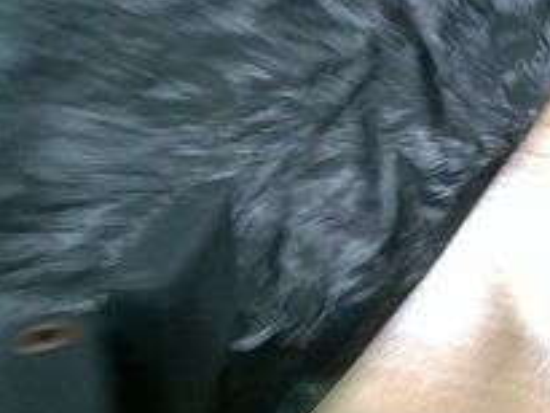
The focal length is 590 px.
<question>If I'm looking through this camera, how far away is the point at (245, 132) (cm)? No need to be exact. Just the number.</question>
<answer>14</answer>
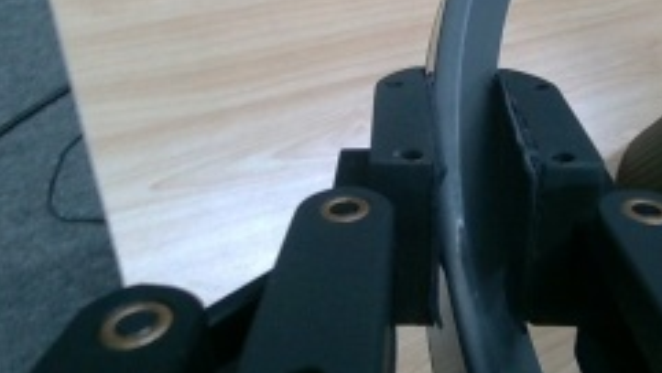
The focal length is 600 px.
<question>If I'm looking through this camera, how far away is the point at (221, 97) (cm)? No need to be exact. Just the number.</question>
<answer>41</answer>
